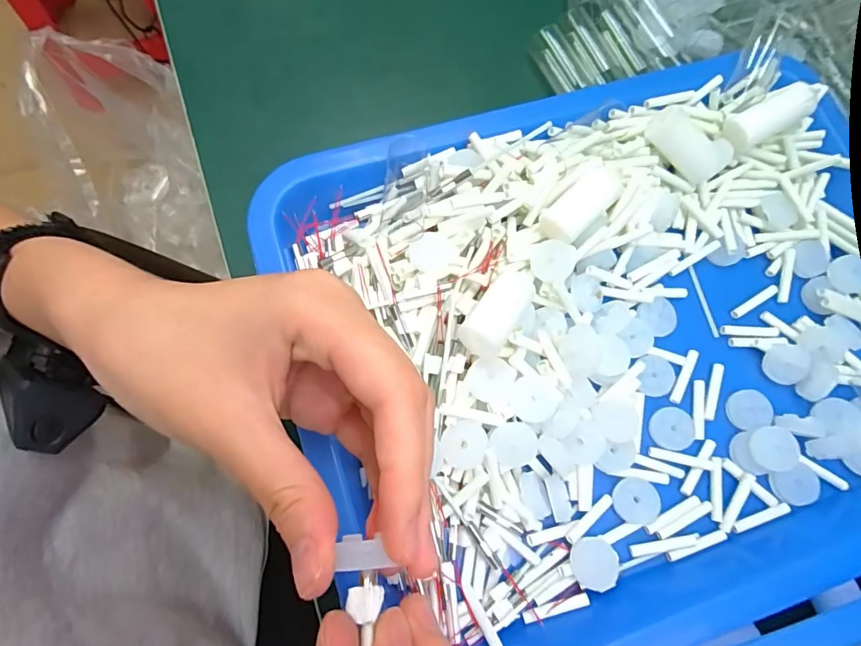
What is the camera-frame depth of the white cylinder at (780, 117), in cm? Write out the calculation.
Edge pixels: (728, 140), (825, 86)
Physical span across the view ≈ 6.1 cm
Apparent span = √((825 - 728)² + (140 - 86)²) = 111 px
Focal length ≈ 480 px
Distance from the camera = focal length × physical span / apparent span = 480 × 6.1 / 111 = 26.4 cm
